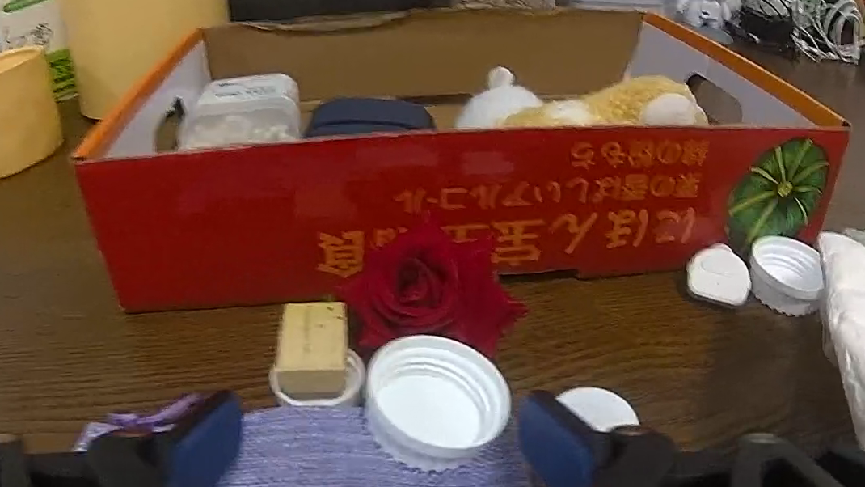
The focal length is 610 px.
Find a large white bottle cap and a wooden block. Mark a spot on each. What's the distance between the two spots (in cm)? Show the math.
Large white bottle cap: pixel (437, 403), depth ≈ 16.1 cm
Wooden block: pixel (312, 344), depth ≈ 18.6 cm
Gap in the image plane ≈ 3.9 cm
Depth gap = 18.6 − 16.1 = 2.5 cm
Total distance = √(gap in the image plane² + depth gap²) = √(3.9² + 2.5²) = 4.6 cm
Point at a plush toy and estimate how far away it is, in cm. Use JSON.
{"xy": [596, 105], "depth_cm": 23.6}
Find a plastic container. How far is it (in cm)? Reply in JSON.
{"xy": [244, 112], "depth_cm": 31.1}
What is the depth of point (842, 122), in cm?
21.0
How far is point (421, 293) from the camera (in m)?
0.192
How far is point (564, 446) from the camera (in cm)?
10.9
